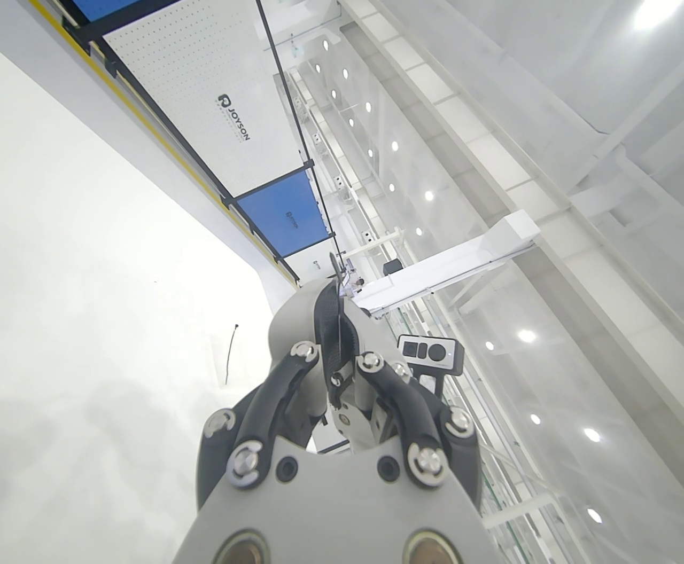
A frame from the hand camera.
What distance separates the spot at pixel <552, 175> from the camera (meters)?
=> 2.434m
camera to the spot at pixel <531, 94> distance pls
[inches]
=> 92.8in
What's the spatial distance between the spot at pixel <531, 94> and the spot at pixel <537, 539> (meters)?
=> 6.173m
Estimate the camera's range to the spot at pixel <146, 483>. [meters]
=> 0.221m
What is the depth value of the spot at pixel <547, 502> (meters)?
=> 3.629m
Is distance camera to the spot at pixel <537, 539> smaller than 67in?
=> no
